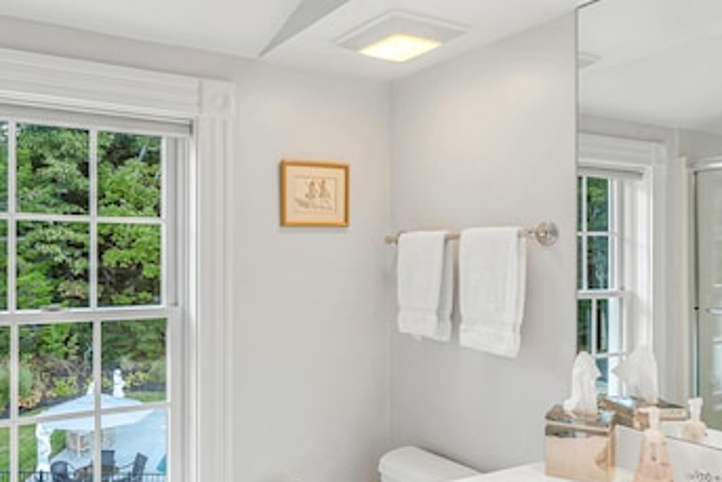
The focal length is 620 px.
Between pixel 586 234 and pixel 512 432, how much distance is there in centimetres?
62

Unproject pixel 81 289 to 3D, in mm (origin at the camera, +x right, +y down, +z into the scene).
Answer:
(-862, 148, 1791)

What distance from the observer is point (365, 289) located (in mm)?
2276

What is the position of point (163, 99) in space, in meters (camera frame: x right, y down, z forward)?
(-0.61, -0.43, 1.83)

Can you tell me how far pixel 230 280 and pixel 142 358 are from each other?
0.38 meters

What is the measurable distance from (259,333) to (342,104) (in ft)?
2.83

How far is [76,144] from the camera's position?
1.78 m

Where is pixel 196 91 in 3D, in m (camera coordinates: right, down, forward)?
(-0.52, -0.47, 1.89)

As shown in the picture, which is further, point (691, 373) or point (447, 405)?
point (447, 405)

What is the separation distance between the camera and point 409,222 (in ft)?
7.38

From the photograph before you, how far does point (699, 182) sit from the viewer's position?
1555mm

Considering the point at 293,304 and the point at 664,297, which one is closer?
the point at 664,297

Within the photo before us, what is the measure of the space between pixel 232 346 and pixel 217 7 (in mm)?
1018

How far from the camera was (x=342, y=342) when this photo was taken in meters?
2.21

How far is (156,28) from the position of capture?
1.76 m

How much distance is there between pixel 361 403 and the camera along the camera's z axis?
2.25 m

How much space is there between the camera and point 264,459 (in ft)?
6.60

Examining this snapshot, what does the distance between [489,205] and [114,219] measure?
1.16m

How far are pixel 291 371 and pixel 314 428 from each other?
0.22 m

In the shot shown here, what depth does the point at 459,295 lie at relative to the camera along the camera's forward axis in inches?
77.6

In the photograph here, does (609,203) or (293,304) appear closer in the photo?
(609,203)
